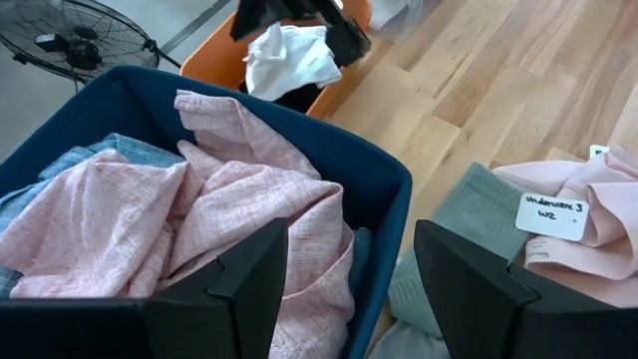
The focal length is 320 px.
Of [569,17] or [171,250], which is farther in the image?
[569,17]

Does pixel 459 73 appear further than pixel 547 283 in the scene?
Yes

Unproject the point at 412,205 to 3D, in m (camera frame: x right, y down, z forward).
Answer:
(0.093, 0.025, 0.331)

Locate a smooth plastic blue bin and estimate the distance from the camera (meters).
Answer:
(384, 175), 0.217 meters

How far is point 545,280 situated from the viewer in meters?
0.065

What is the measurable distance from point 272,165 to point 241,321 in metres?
0.191

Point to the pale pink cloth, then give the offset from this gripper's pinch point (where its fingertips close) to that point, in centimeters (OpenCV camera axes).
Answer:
(598, 234), offset (21.6, 2.4, 15.1)

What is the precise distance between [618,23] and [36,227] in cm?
64.0

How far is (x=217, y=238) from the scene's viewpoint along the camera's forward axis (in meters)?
0.189

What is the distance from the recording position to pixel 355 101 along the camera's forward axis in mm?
397

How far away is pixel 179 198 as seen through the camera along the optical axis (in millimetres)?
207

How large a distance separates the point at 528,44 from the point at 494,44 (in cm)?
4.2

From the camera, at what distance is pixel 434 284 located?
0.294 feet

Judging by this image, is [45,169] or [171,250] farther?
[45,169]

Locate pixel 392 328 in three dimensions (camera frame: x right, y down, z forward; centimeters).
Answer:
(5.8, 12.0, 26.4)

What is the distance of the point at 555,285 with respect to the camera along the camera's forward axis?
0.064 metres

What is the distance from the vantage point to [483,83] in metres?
0.391

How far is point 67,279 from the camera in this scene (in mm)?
186

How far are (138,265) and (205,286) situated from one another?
127mm

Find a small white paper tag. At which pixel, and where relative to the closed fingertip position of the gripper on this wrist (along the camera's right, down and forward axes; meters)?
[552, 215], offset (0.196, 0.011, 0.175)
